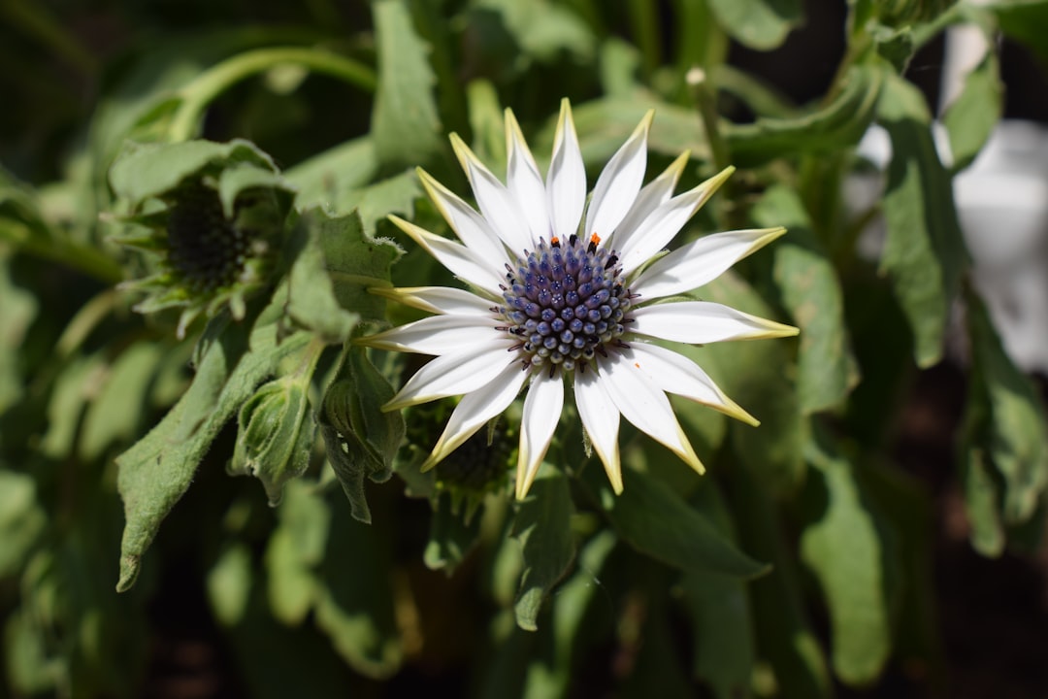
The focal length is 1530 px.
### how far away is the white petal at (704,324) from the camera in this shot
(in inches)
around 8.1 in

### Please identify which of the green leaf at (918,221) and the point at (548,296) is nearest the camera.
the point at (548,296)

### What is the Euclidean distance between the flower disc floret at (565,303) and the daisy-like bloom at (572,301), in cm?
around 0.1 cm

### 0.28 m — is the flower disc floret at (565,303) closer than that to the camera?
yes

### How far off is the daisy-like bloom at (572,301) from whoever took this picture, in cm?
around 21.6 cm

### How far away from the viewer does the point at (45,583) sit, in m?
around 0.302 m

